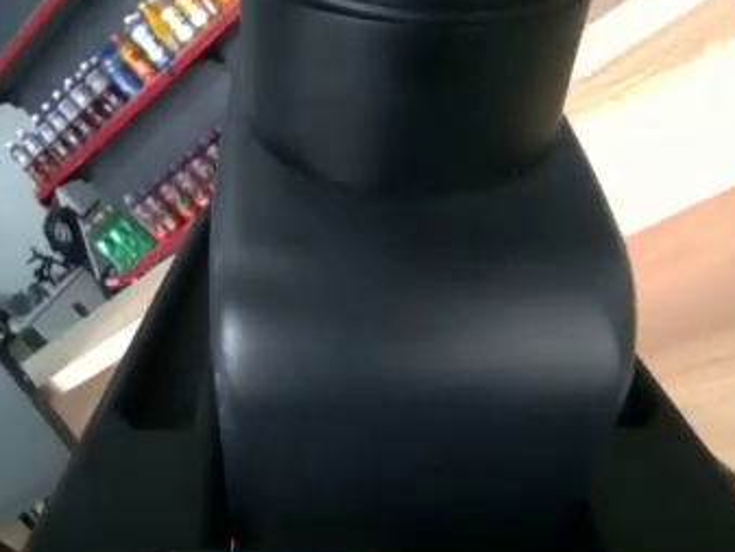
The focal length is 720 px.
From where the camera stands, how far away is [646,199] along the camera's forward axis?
0.525 meters

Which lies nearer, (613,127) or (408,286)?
(408,286)

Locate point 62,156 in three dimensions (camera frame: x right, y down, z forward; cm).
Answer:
(-99.9, -39.1, 227.2)

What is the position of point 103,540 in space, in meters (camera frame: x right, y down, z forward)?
(-0.025, 0.025, 0.067)

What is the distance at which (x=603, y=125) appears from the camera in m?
0.502

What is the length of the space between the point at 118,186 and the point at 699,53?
2.245m

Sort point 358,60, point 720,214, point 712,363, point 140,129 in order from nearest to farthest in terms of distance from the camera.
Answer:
1. point 358,60
2. point 712,363
3. point 720,214
4. point 140,129

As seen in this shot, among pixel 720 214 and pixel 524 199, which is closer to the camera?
pixel 524 199

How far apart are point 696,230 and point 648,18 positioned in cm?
19.7

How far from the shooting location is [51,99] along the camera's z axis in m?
2.192

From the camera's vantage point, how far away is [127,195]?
2439 mm

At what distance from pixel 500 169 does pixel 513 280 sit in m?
0.011

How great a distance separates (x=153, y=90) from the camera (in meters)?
2.101

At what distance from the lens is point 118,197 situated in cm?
245.3

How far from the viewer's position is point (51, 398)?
2.184 feet

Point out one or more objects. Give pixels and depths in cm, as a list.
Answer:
- black bottle (408, 265): 6.4 cm

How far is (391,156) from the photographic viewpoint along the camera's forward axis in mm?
65

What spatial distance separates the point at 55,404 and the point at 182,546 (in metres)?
0.667
